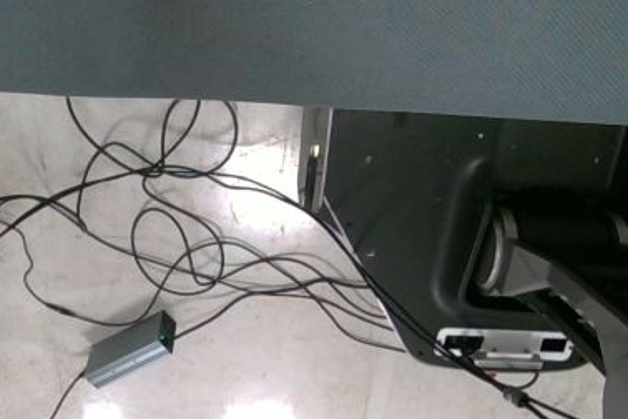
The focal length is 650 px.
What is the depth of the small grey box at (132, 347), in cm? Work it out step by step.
Actual size ~ 21.7 cm
Edges: (85, 372), (175, 326)
Apparent size = sqrt((175 - 85)**2 + (372 - 326)**2) = 101 px
Depth = focal length * actual size / apparent size = 650 * 21.7 / 101 = 139.7 cm
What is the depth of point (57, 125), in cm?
113.9
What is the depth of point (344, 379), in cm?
152.6
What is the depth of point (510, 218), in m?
0.84
